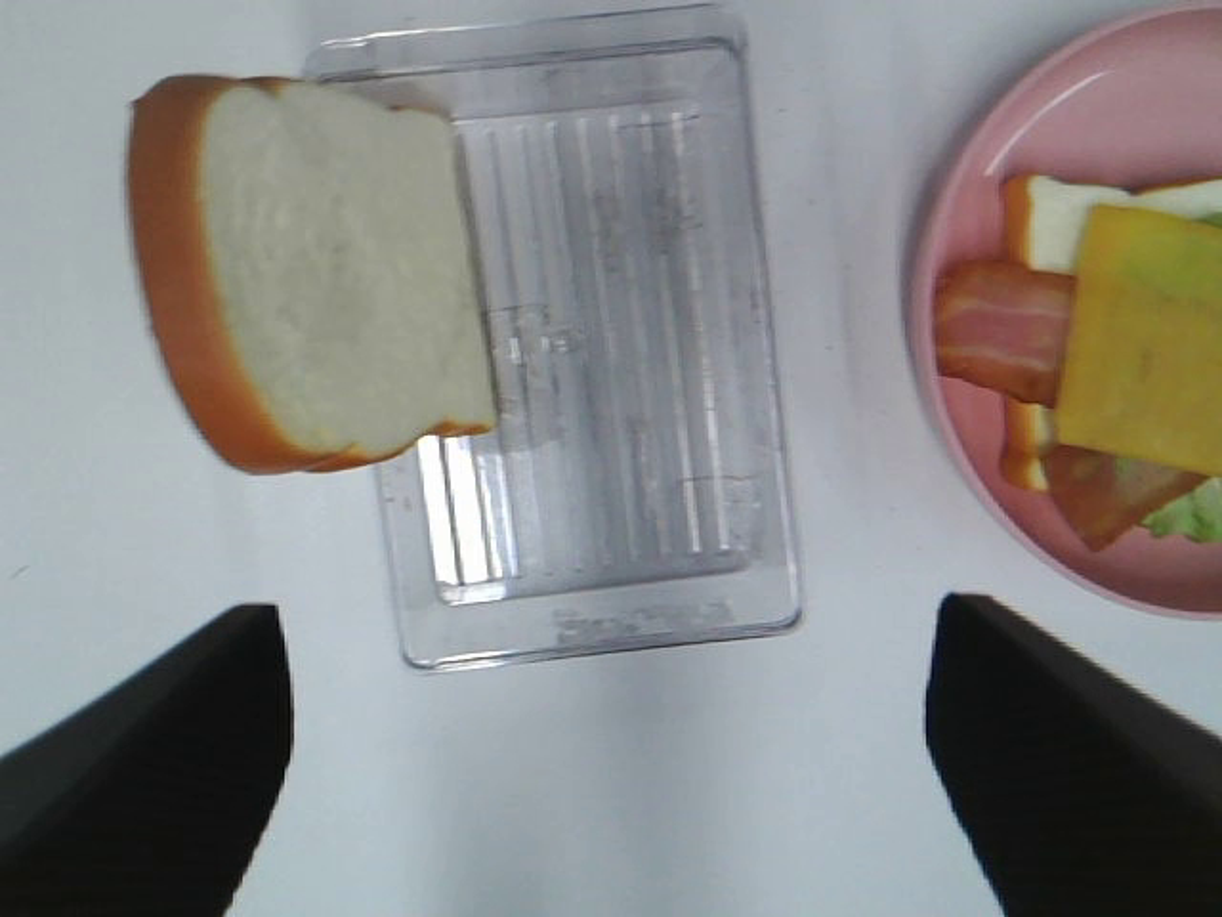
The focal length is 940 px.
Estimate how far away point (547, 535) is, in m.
0.347
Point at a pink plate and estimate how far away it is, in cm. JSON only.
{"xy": [1121, 109], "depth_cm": 33.8}
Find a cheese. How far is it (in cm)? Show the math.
Position in the image: (1142, 352)
Opposite edges: (1136, 458), (1171, 216)
Size in the image = √((1171 − 1136)² + (458 − 216)²) = 245 px
Actual size ≈ 8.1 cm
Depth = focal length × actual size / size in the image = 940 × 8.1 / 245 = 31.1 cm
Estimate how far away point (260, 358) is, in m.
0.210
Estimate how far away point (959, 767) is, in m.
0.112
